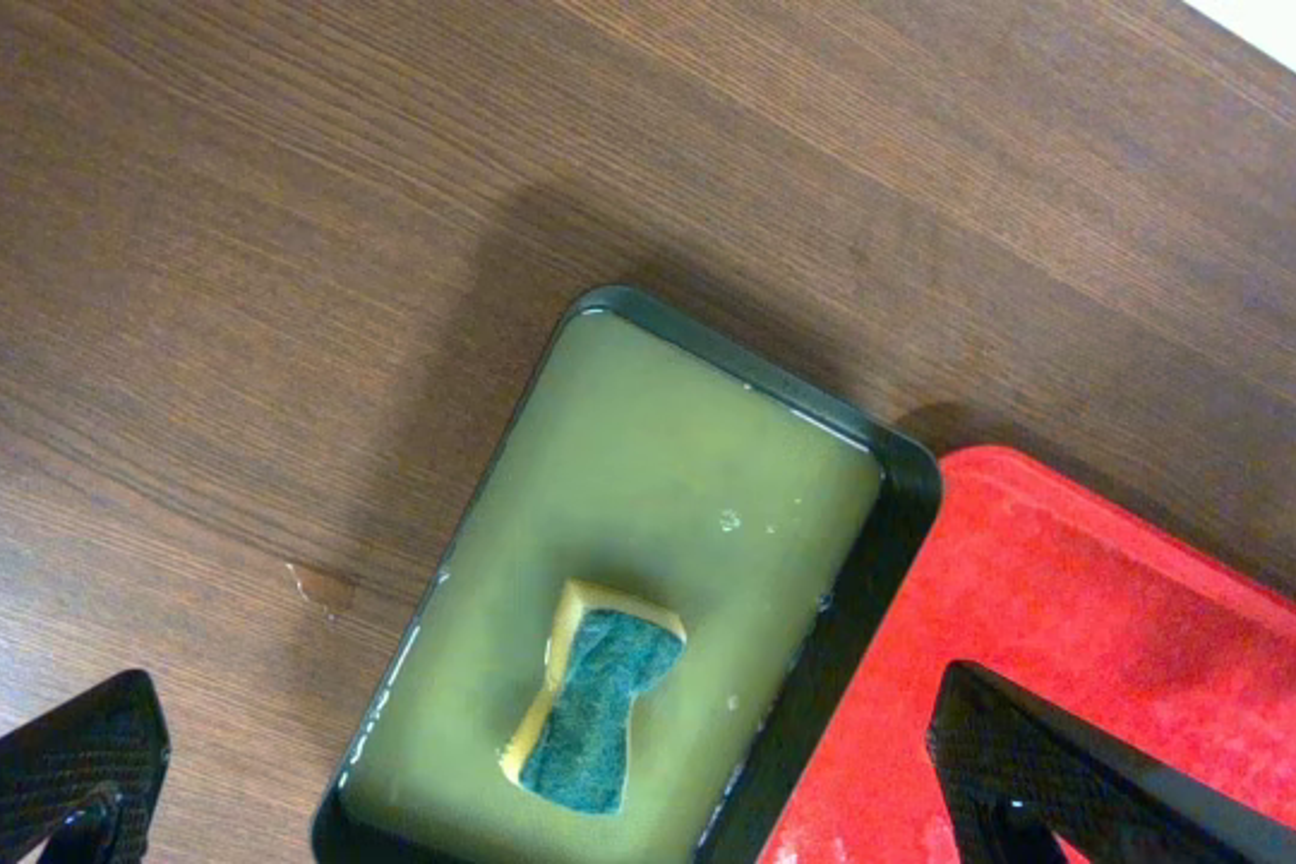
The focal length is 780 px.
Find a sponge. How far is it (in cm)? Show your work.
Location: (618, 637)
Opposite edges: (554, 799), (631, 598)
Apparent span = √((631 − 554)² + (799 − 598)²) = 215 px
Physical span ≈ 9.2 cm
Distance = focal length × physical span / apparent span = 780 × 9.2 / 215 = 33.4 cm
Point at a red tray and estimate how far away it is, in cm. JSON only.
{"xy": [1050, 591], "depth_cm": 39.6}
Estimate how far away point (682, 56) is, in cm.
34.0
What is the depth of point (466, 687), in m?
0.349
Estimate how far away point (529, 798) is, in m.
0.359
